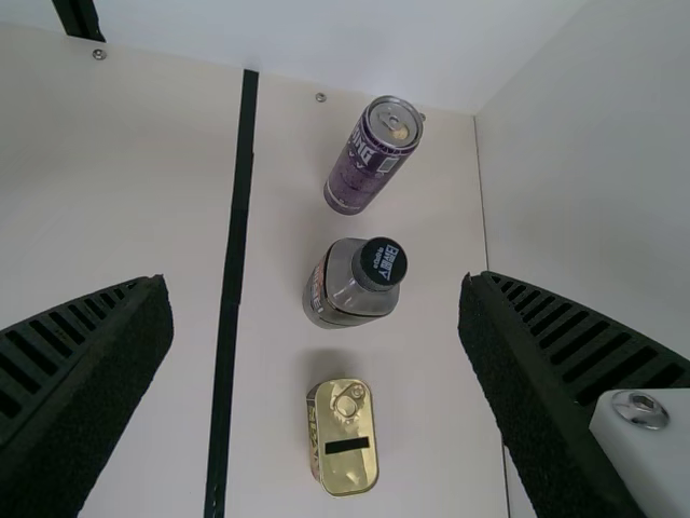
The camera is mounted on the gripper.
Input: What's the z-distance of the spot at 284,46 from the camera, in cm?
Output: 48.9cm.
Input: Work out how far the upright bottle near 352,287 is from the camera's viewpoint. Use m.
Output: 0.337m.
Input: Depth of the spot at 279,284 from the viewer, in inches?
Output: 18.0in.
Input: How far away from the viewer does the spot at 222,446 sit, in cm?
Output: 39.7cm.
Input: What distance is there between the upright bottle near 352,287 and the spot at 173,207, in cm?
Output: 23.2cm.
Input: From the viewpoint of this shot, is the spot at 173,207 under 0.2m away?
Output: No.
